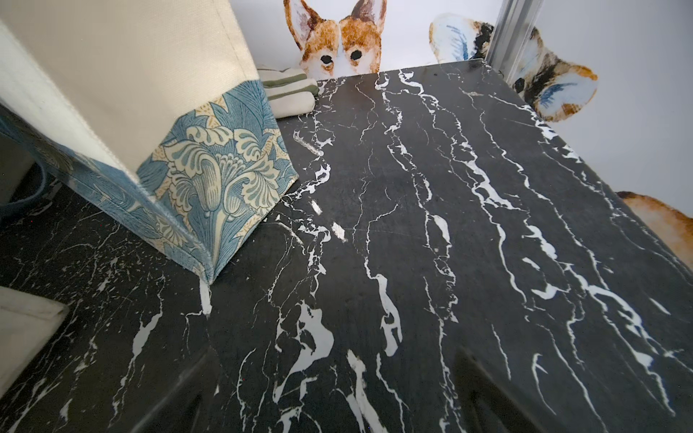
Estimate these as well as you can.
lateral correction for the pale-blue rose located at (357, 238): Not visible.
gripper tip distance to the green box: Green box not found.
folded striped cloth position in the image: (288, 94)
